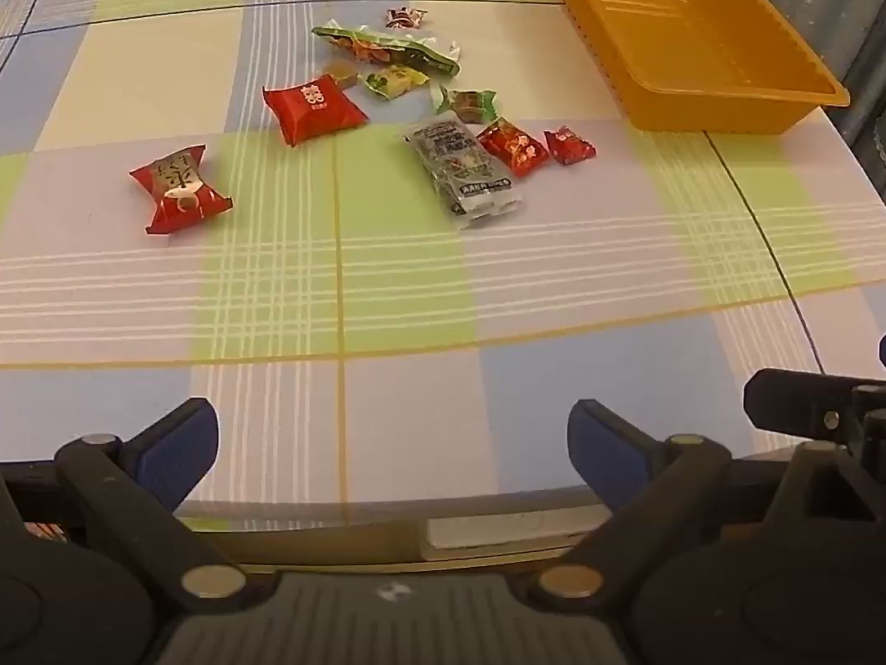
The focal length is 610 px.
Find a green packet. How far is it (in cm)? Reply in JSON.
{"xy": [389, 48], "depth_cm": 43.5}
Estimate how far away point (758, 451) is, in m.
0.279
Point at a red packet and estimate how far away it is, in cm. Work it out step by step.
Position in the image: (315, 111)
Opposite edges: (307, 82), (323, 135)
Apparent size = √((323 - 307)² + (135 - 82)²) = 55 px
Actual size ≈ 3.7 cm
Depth = focal length × actual size / apparent size = 610 × 3.7 / 55 = 41.0 cm
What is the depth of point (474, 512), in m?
0.266
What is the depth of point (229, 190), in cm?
37.1
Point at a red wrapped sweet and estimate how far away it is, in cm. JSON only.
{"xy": [181, 187], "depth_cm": 33.2}
